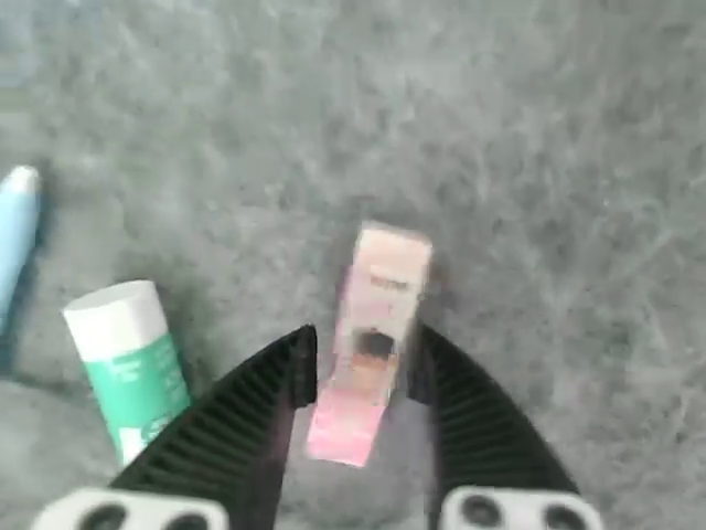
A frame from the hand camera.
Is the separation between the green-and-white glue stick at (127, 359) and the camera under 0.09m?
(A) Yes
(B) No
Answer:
(B)
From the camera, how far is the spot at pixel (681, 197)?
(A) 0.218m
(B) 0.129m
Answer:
(B)
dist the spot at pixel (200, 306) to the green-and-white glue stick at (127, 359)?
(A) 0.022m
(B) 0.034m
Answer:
(A)
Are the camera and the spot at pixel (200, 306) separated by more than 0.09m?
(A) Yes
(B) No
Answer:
(A)
